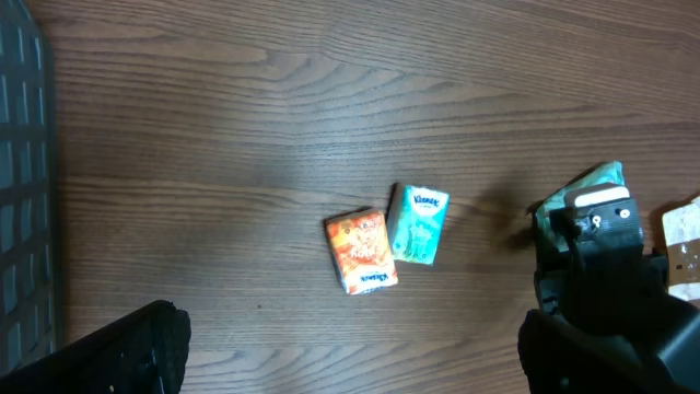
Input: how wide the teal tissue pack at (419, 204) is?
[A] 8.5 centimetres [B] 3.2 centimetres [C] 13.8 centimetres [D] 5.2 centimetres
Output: D
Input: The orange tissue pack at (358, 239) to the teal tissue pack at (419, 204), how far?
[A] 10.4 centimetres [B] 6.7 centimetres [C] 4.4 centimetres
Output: B
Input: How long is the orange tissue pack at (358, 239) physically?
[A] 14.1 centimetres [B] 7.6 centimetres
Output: B
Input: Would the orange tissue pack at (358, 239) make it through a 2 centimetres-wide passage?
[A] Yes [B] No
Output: B
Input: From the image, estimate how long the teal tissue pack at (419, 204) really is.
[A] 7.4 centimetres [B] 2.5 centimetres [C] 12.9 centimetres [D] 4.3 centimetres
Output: A
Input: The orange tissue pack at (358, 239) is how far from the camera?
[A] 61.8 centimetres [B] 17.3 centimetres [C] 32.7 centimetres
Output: C
